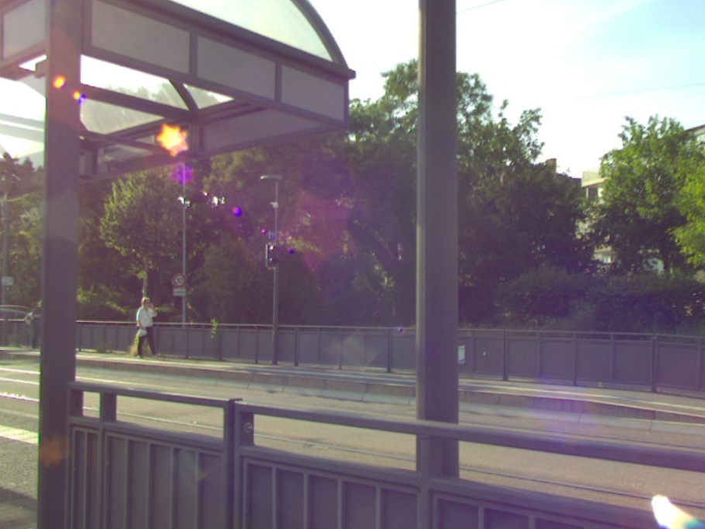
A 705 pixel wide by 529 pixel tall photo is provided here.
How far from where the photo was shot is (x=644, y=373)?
13.2 metres

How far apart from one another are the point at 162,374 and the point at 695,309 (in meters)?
16.8

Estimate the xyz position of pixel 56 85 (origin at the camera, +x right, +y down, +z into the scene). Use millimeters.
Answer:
(-1170, -688, 3063)

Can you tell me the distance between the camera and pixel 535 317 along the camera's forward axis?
88.6ft

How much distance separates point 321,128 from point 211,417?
778 centimetres

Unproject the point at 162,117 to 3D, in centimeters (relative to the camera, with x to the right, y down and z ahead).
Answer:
(-136, -102, 555)

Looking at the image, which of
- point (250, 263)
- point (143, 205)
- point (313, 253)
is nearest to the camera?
point (143, 205)

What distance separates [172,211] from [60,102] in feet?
63.8

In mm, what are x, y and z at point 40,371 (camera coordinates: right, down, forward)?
(-8465, 2813, 20820)

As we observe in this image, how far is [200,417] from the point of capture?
449 inches

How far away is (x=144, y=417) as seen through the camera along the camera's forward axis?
37.4 ft

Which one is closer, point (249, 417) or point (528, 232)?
point (249, 417)

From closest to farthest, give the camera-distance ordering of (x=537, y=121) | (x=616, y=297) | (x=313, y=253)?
(x=616, y=297)
(x=313, y=253)
(x=537, y=121)

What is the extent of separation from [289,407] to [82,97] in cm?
1020

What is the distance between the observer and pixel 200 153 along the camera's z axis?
5382 millimetres

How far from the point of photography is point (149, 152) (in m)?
5.49

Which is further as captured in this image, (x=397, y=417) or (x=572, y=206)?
(x=572, y=206)

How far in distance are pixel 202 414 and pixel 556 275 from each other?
1840 centimetres

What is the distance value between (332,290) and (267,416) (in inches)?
919

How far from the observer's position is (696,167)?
2589 centimetres

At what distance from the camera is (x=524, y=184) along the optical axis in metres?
33.1

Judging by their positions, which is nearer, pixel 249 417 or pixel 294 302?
pixel 249 417

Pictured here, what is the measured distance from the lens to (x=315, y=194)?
1145 inches
